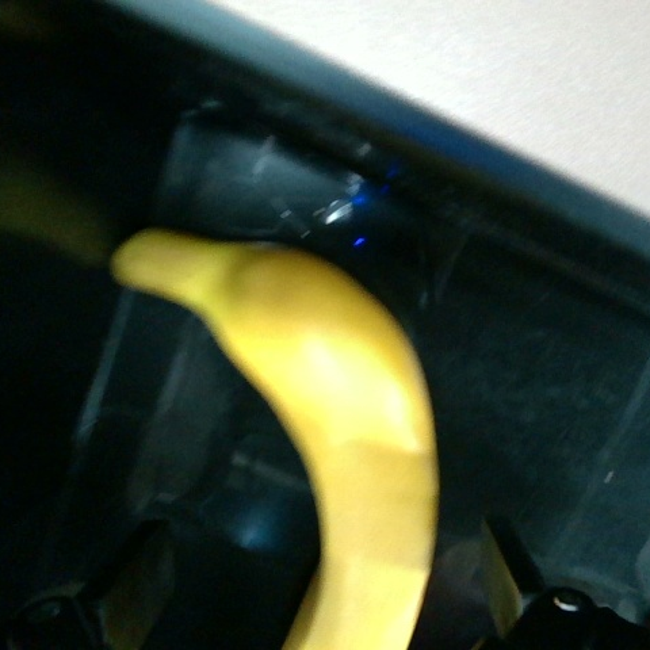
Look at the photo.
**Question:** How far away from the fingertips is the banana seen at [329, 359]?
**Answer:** About 6.5 cm straight-line.

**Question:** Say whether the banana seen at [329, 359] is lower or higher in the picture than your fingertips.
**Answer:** The banana seen at [329, 359] is higher in the picture.

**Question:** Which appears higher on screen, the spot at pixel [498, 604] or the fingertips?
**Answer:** In the photo, the fingertips appear higher than the spot at pixel [498, 604].

